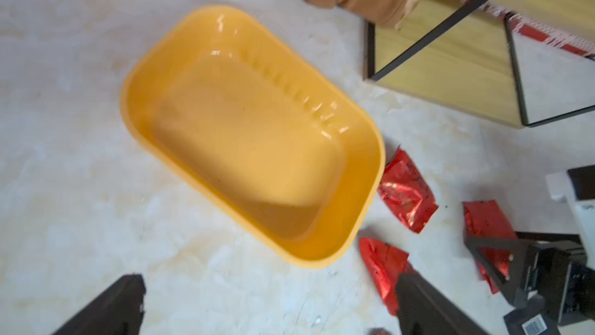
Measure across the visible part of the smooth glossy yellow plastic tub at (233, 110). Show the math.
True size ~ 24.3 cm
Edge pixels: (155, 46), (363, 218)
Apparent size = sqrt((363 - 155)**2 + (218 - 46)**2) = 270 px
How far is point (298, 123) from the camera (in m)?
0.336
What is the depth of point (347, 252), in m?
0.314
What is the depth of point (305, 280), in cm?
29.3
